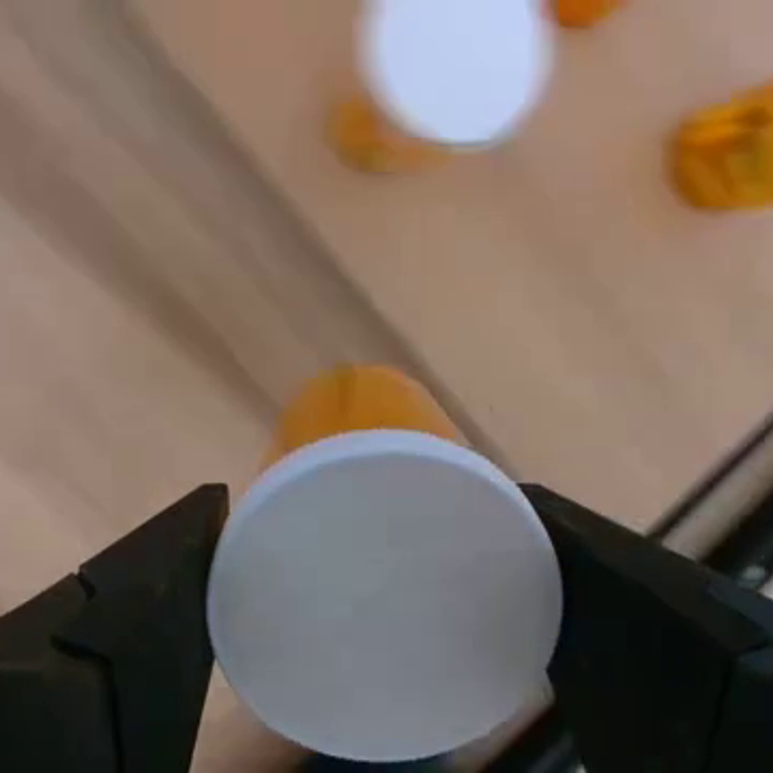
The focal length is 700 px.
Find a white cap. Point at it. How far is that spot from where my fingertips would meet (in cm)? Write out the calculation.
Where the fingertips would meet: at (381, 510), depth: about 10.9 cm
White cap: at (387, 578), depth: about 8.5 cm
Forward = object depth - fingertip depth = 8.5 - 10.9 = -2.4 cm
Right of the fingertips: about -0.1 cm
Down from the fingertips: about 0.5 cm
Straight-line distance = sqrt(forward^2 + right^2 + down^2) = sqrt((-2.4)^2 + (-0.1)^2 + 0.5^2) = 2.5 cm
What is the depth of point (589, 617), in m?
0.081
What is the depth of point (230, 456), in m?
0.279
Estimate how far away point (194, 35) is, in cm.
21.7
